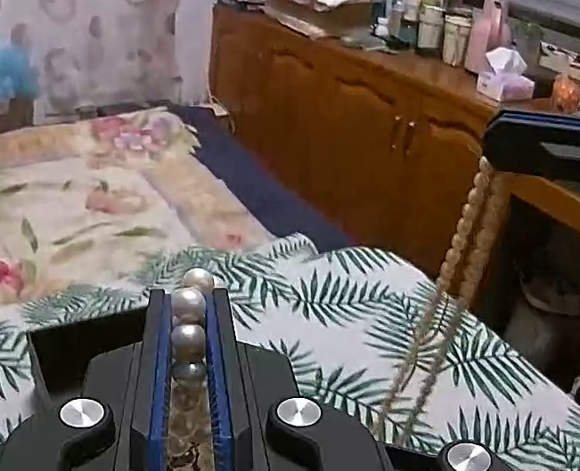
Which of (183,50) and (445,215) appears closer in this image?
(445,215)

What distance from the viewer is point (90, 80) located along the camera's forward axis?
203.5cm

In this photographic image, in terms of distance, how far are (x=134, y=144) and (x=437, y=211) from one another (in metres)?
0.871

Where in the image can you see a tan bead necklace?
(457, 249)

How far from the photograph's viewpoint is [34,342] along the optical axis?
339mm

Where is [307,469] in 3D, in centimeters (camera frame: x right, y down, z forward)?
(0.4, 3.5, 7.7)

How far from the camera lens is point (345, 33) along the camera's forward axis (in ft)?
5.936

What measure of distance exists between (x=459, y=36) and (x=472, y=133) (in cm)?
44.8

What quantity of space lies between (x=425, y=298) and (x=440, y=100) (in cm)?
105.3

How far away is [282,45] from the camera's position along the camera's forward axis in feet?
6.349

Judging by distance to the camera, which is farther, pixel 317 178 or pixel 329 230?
pixel 317 178

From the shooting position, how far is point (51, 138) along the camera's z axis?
1342 millimetres

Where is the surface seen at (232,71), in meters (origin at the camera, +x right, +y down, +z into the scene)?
(-0.237, -0.694, 2.251)

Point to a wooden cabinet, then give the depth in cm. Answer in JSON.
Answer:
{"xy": [368, 117], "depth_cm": 168.7}

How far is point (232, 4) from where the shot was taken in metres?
2.181

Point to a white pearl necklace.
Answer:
(190, 328)

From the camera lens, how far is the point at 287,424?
8.2cm

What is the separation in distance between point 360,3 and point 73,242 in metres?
1.331

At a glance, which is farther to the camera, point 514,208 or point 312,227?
point 514,208

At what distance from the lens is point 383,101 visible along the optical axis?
1.620 m
